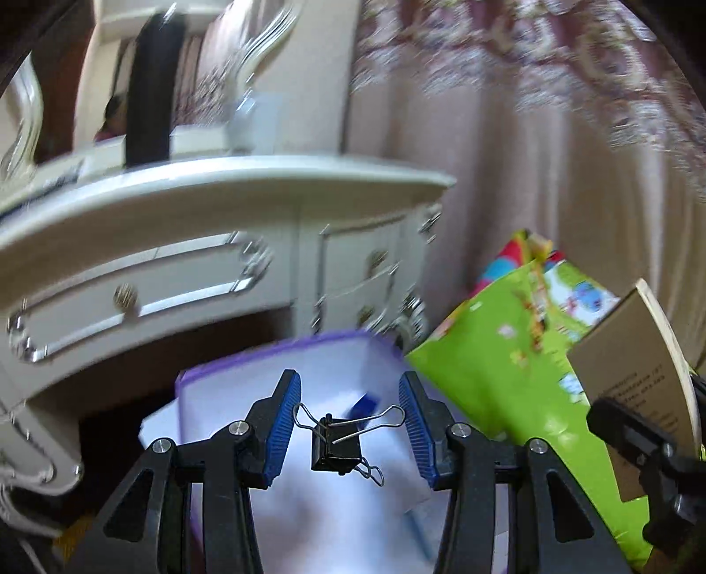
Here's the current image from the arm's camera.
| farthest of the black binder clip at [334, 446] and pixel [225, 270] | pixel [225, 270] |
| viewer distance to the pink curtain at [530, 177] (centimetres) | 52.7 |
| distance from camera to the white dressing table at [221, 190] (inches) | 9.3 |
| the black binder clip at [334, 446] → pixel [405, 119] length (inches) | 30.2 |
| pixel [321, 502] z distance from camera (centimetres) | 25.1 |
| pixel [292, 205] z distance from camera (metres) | 0.319 |
